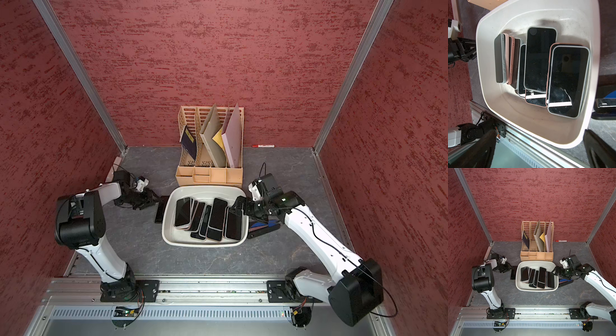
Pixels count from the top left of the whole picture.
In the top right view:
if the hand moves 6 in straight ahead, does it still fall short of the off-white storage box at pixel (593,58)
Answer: No
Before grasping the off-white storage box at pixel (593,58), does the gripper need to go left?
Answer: No
